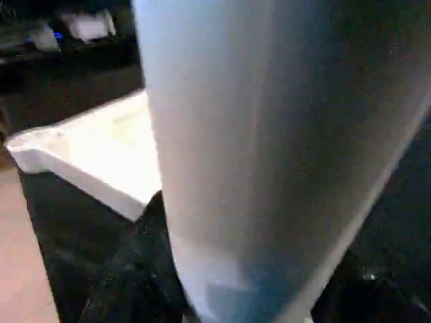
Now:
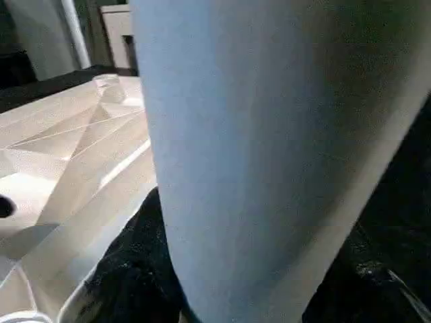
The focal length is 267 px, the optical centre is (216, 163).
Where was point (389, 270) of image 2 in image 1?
on the gripper
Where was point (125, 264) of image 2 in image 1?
on the gripper
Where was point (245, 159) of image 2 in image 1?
out of view
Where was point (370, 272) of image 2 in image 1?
on the gripper
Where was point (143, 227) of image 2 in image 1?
on the gripper
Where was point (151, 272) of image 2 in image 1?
on the gripper
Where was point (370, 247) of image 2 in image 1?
on the gripper
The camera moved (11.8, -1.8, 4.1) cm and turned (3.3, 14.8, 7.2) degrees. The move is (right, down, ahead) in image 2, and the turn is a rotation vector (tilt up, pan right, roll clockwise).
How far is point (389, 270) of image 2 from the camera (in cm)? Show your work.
Same point in image 1: it moves with the camera, so can't triangulate
Depth by eye ≈ 6.5 cm
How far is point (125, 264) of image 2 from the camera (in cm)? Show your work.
Same point in image 1: it moves with the camera, so can't triangulate
Depth by eye ≈ 6.4 cm
